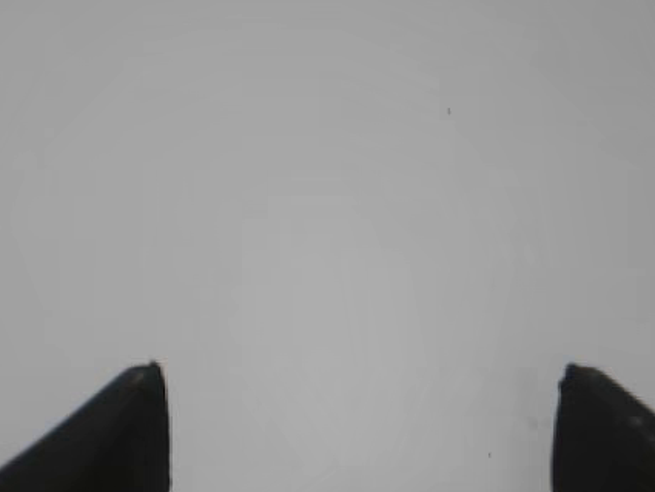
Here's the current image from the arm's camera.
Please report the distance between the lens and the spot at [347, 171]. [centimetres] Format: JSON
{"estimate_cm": 36.7}
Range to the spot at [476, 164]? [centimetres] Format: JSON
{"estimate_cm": 36.5}
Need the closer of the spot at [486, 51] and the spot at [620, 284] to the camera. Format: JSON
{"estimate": "spot at [620, 284]"}
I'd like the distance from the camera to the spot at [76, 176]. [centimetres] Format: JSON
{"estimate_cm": 37.6}
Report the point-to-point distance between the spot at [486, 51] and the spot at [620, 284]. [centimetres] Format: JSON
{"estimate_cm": 13.9}
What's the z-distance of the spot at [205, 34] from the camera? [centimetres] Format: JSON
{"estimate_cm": 40.6}
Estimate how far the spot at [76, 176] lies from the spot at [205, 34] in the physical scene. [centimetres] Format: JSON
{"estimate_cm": 10.3}
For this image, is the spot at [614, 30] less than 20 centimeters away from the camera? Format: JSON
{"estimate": false}
